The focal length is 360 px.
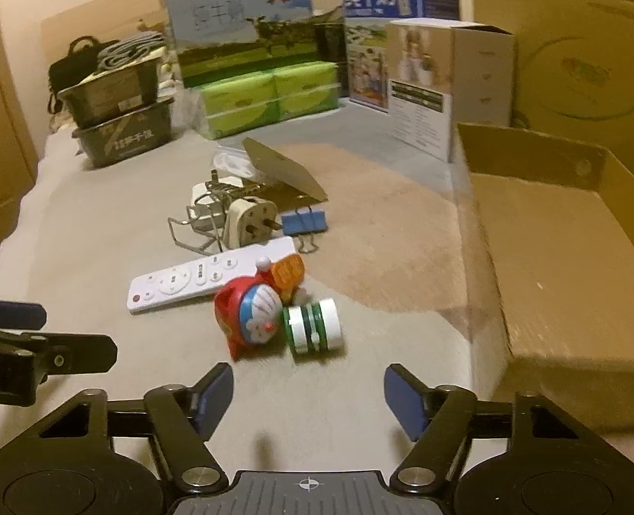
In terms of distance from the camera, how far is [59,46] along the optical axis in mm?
1110

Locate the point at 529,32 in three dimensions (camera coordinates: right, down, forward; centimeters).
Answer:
(28.5, -30.8, 36.5)

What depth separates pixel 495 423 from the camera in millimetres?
75

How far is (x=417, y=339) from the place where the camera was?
23.3 centimetres

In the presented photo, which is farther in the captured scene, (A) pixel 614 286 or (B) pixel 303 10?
(B) pixel 303 10

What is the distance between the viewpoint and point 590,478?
4.2cm

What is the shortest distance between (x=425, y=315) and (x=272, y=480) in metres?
0.214

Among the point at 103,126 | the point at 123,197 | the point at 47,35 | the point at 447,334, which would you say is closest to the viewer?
the point at 447,334

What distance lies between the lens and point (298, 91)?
621mm

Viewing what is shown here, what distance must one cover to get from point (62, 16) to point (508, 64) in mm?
1705

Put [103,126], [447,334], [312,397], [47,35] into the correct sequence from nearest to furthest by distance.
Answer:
[312,397] → [447,334] → [103,126] → [47,35]

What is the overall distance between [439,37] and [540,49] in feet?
0.490

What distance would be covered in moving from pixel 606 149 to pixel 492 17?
0.245m

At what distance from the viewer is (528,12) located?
0.349 metres

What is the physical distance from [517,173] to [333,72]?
0.403 meters

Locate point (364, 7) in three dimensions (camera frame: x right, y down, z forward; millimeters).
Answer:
(89, -455, 552)

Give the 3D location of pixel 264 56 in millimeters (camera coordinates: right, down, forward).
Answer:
(-95, -378, 611)

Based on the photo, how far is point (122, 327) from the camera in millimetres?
262

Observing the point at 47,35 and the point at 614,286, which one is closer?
the point at 614,286

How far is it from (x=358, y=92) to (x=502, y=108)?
0.324 meters

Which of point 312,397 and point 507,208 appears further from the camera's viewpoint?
point 507,208

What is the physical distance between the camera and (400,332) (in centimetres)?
24.0

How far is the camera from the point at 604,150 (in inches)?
13.26
